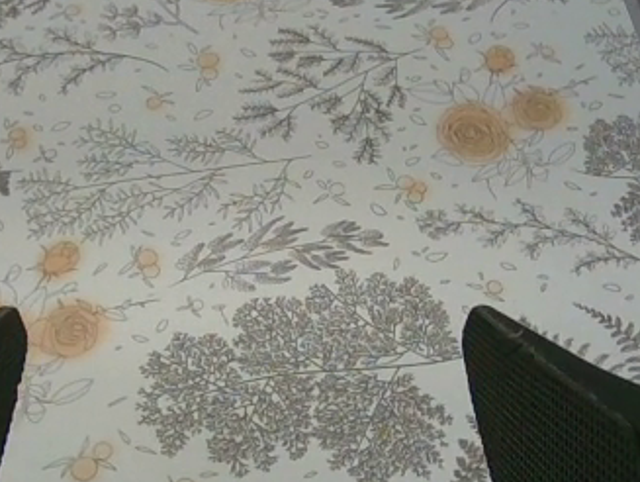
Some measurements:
How far does the surface at (137, 55) lie from the point of view of this shot (cm)? Round it.
=> 44 centimeters
How far back from the lens is the surface at (623, 59) (cm)? Round it.
=> 46 centimeters
What is the Euclidean distance between the surface at (255, 130) and the surface at (137, 55) (cm)? Round it.
=> 9 centimeters
Checking: how far is the surface at (619, 426) from my camera right now (cm)? Round it.
=> 9 centimeters
Measure the straight-line distance from the surface at (619, 426) to the surface at (208, 165). (Unit: cm) Round it.
=> 34 centimeters
What's the range from the camera to the surface at (255, 130) (cm)? Round it.
=> 43 centimeters
How far does the surface at (153, 326) sit from the surface at (623, 59) (cm)? Round it.
=> 31 centimeters
Depth of the surface at (42, 210) from the viewer (cm)? Round it.
=> 39 centimeters
